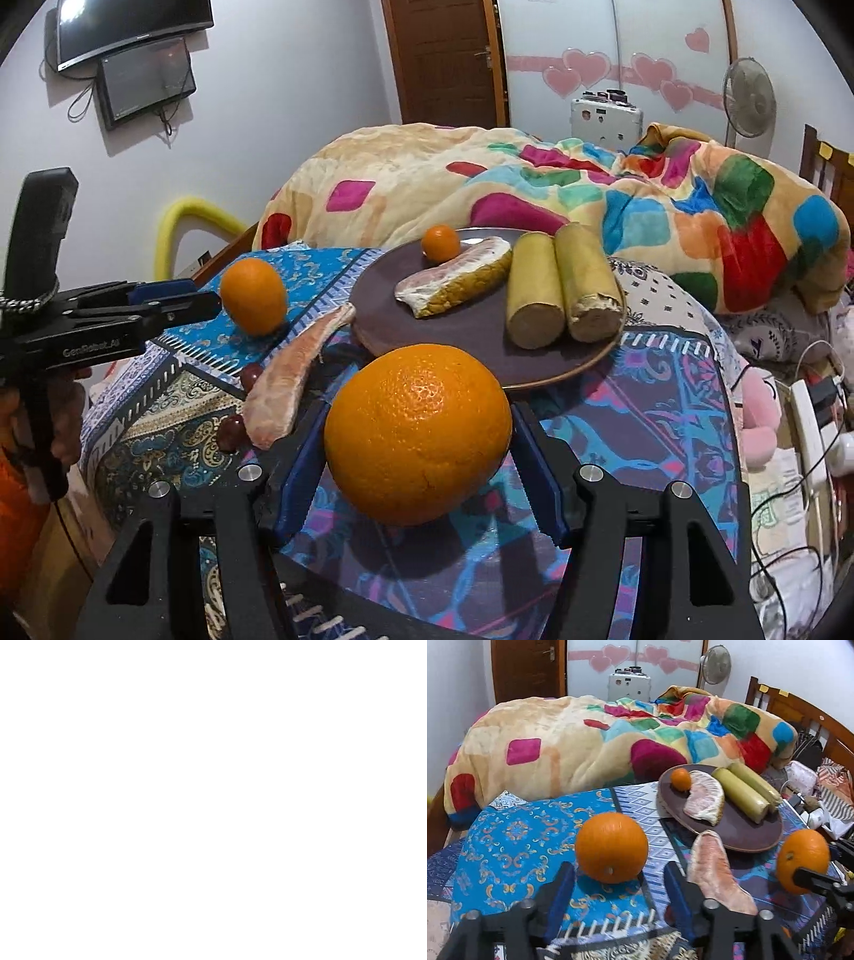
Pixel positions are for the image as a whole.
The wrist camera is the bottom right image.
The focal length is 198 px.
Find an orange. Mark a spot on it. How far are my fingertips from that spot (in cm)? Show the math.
Where the fingertips would meet: pixel (619, 867), depth ≈ 13.1 cm
Orange: pixel (611, 848), depth ≈ 14.0 cm
Ahead = object depth - fingertip depth = 14.0 - 13.1 = 0.9 cm
Right of the fingertips ≈ -0.6 cm
Down from the fingertips ≈ -1.2 cm
Total distance = √(ahead² + right² + down²) = √(0.9² + (-0.6)² + (-1.2)²) = 1.6 cm
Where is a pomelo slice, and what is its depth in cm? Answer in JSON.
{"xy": [719, 875], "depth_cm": 14.8}
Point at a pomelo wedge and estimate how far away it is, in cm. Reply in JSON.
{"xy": [706, 802], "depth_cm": 23.3}
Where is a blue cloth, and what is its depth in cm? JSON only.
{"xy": [507, 846], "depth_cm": 20.0}
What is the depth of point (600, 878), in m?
0.151
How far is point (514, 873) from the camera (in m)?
0.176
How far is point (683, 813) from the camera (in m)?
0.236
